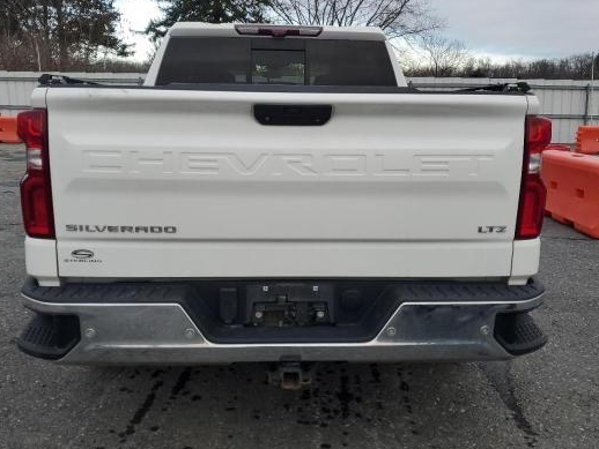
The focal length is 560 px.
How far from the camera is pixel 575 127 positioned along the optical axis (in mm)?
20722

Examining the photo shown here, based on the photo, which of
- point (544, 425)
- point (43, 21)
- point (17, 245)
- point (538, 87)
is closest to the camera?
point (544, 425)

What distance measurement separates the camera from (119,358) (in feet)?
8.12

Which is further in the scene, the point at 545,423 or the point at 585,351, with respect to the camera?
the point at 585,351

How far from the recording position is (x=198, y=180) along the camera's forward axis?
241 centimetres

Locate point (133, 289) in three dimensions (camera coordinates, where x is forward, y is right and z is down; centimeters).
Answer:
(250, -73, 29)

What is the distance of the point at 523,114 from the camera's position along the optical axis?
243 centimetres

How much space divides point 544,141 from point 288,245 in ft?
4.04

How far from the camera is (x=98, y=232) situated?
8.01ft

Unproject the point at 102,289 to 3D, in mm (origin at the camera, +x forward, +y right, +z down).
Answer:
(2487, -866, 284)

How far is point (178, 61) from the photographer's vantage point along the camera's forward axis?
4.30 meters

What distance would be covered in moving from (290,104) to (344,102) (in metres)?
0.23

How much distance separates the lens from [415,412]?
317 cm

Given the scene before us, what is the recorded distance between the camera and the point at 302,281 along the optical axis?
258 cm

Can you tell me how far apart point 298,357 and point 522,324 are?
1092mm

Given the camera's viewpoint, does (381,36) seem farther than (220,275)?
Yes

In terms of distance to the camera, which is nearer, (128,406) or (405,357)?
(405,357)

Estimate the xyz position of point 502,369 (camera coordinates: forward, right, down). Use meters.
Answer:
(3.66, 1.31, 0.94)

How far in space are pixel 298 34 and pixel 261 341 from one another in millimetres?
2578

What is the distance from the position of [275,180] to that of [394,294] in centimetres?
74

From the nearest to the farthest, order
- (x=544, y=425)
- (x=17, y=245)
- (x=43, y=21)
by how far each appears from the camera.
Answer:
(x=544, y=425), (x=17, y=245), (x=43, y=21)

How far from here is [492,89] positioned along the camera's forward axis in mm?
2814

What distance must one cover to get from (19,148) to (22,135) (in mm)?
17215
